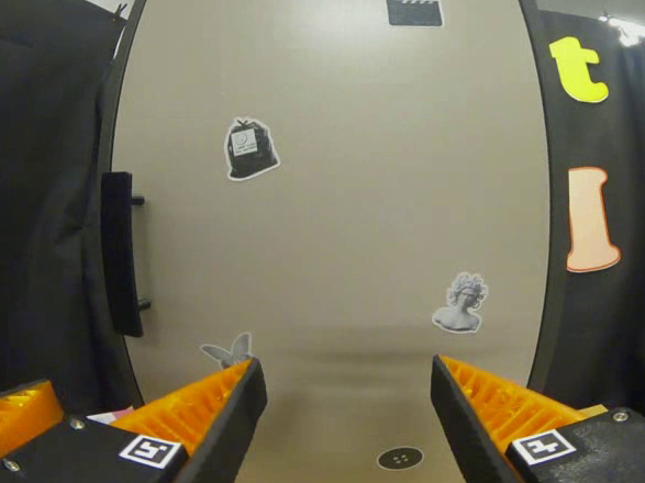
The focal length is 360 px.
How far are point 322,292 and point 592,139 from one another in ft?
2.878

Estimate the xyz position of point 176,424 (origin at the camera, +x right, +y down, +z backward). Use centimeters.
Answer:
(-5.2, 7.4, -10.0)

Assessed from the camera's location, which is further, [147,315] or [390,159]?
[147,315]

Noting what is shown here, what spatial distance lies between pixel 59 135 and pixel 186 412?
111.4 cm

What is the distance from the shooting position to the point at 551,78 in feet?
0.630

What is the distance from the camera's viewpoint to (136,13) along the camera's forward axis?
25.4 centimetres

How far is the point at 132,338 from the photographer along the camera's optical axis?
0.958 feet

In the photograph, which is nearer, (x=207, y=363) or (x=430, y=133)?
(x=430, y=133)

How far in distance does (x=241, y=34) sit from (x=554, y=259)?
318mm

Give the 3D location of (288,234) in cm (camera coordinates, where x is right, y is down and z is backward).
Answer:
(-2.4, -0.6, -25.1)

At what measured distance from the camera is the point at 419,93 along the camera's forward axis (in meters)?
0.220

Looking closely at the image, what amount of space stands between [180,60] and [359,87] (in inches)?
6.44

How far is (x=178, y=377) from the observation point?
290 mm

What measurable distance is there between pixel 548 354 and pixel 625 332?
0.763 metres

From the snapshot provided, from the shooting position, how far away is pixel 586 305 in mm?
714

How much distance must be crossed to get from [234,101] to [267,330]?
204 millimetres

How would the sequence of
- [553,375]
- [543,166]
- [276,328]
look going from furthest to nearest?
[553,375]
[276,328]
[543,166]

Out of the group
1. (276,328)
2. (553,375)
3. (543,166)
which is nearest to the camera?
(543,166)

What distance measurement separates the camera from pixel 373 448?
26.8 centimetres

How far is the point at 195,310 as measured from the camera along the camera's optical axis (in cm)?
27.4

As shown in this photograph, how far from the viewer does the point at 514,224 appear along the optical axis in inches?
8.58

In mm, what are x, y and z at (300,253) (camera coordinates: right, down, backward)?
(-16, 10, -252)

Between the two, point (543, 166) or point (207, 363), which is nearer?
point (543, 166)
